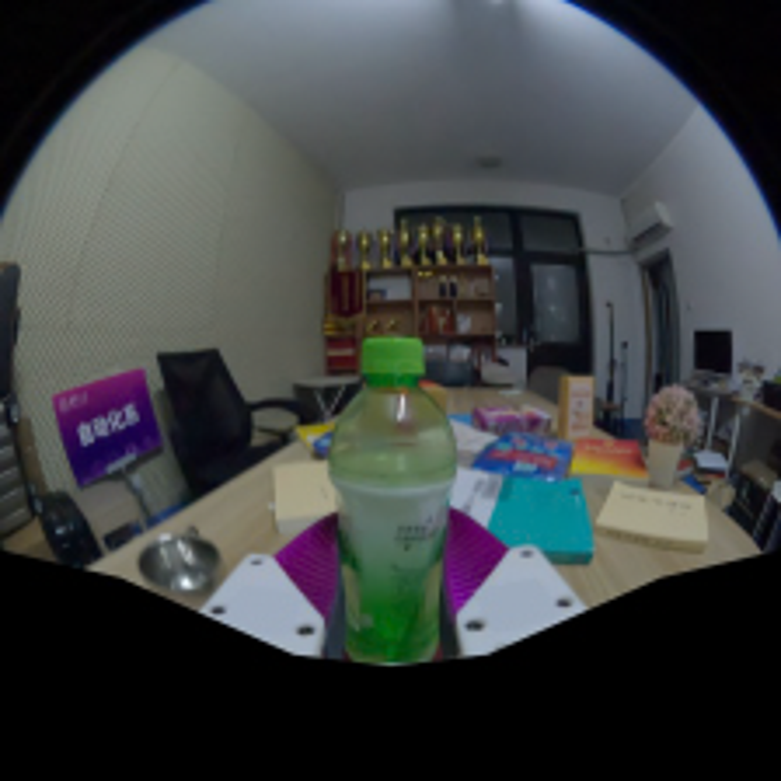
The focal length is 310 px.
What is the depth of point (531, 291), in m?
3.118
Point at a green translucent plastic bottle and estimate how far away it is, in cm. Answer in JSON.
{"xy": [392, 461], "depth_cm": 10.3}
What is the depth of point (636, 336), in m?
2.854
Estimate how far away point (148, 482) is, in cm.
113.4
